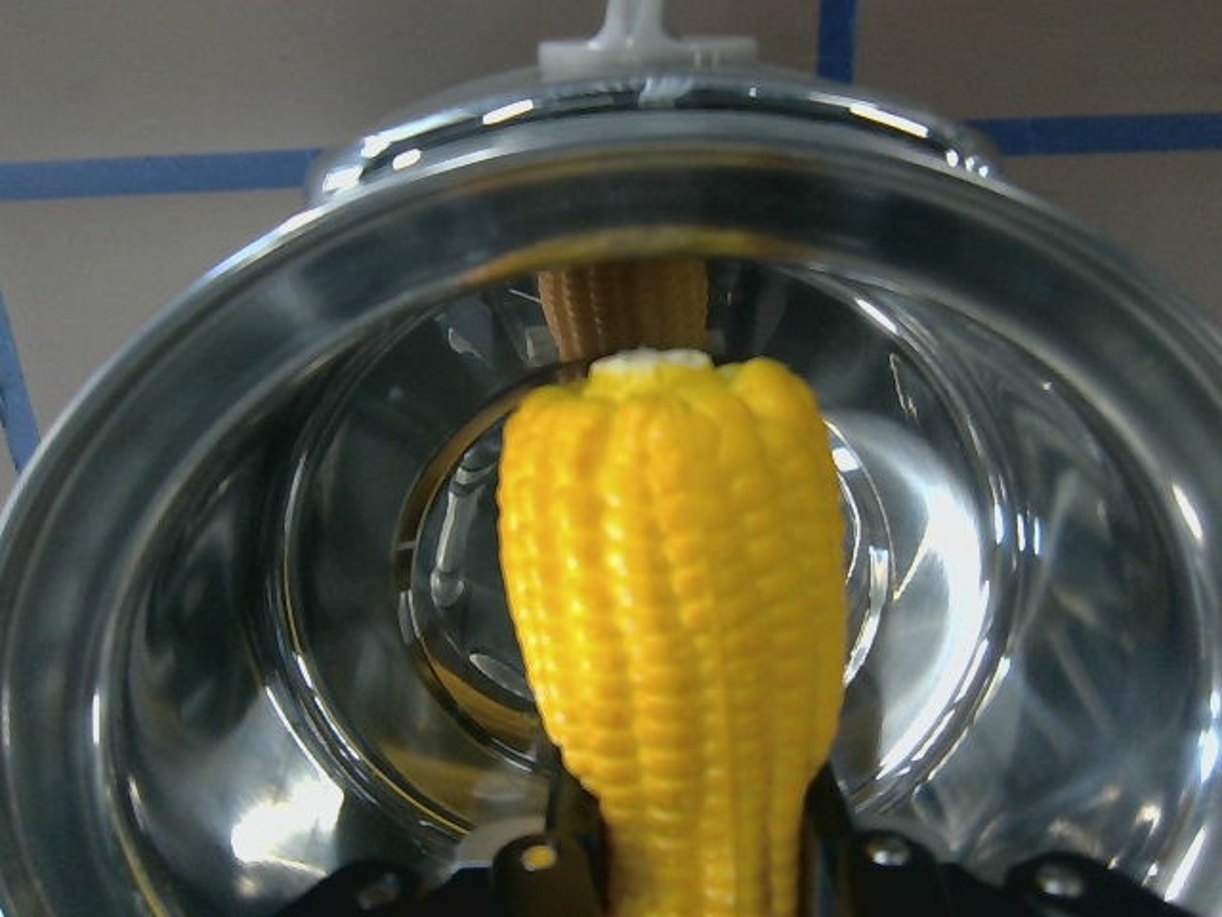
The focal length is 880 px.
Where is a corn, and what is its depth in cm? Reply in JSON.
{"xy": [673, 612], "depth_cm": 11.7}
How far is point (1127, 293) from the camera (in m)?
0.134
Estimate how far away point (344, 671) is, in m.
0.243
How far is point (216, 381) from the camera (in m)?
0.132
